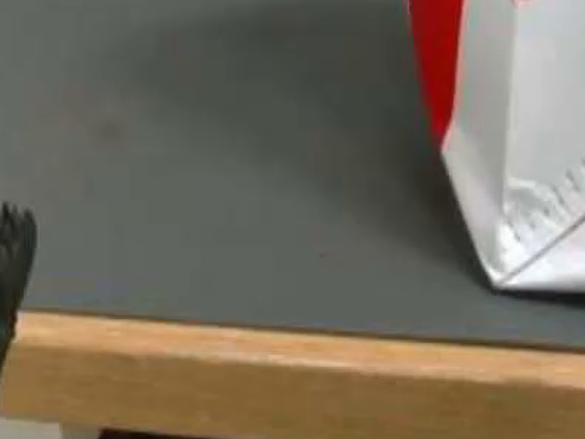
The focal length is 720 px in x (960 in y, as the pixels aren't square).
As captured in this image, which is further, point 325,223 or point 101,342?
point 325,223

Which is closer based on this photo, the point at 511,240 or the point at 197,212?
the point at 511,240

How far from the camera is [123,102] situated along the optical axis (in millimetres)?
368

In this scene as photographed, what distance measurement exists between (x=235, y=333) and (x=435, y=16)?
106mm

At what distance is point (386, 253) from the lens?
0.265 m

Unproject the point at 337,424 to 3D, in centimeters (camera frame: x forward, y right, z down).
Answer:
(23.4, 1.5, 5.0)

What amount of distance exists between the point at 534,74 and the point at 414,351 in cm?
7.4

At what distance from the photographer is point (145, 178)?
0.305 m

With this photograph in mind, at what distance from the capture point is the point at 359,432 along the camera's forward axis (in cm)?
23.4

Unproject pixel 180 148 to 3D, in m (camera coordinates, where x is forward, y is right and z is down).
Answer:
(0.328, -0.051, -0.024)

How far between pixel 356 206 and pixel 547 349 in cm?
8.9

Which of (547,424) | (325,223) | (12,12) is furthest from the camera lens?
(12,12)

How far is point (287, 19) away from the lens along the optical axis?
48.0cm

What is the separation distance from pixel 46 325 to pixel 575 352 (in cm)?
17.1

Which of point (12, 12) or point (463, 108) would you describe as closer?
point (463, 108)

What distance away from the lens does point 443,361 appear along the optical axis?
0.227m

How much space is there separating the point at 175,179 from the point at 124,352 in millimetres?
87

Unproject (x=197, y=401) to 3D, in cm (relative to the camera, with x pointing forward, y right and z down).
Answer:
(23.7, -3.2, 4.5)

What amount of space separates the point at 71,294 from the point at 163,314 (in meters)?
0.034

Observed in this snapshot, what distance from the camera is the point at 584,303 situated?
0.792 ft

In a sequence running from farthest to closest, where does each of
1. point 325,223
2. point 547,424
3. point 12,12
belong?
point 12,12 → point 325,223 → point 547,424

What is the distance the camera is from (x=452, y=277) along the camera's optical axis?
254mm

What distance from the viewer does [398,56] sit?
1.393ft
